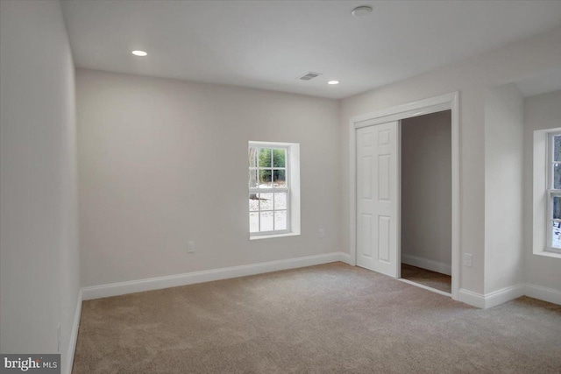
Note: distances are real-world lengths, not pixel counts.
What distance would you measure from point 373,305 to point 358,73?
251 centimetres

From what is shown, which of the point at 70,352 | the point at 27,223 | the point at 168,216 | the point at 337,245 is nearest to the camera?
the point at 27,223

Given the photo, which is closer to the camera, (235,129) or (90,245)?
(90,245)

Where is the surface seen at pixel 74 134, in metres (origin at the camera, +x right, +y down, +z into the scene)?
(-2.00, -0.51, 3.40)

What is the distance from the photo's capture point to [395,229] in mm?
4371

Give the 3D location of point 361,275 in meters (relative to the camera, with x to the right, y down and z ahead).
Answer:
(1.05, 1.15, 4.53)

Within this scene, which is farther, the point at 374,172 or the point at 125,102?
the point at 374,172

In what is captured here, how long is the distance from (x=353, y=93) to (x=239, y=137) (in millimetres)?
1716

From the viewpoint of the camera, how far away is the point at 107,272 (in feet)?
12.4

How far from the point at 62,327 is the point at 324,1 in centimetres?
266

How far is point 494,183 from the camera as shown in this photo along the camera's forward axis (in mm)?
3426

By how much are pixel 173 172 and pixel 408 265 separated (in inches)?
144

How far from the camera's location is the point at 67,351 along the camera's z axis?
7.48ft

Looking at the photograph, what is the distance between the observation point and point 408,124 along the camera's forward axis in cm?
527

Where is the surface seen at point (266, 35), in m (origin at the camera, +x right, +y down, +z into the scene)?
(-0.12, -1.27, 2.92)

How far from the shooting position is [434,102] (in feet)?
12.4

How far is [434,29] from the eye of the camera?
282 cm

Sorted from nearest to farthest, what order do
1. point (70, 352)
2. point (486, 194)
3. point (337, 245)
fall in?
point (70, 352), point (486, 194), point (337, 245)

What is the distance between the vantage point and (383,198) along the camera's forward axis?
4539mm

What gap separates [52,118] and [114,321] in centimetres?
197

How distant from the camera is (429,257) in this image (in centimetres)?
499

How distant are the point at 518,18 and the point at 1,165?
3304 mm

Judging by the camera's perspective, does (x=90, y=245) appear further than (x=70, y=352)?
Yes
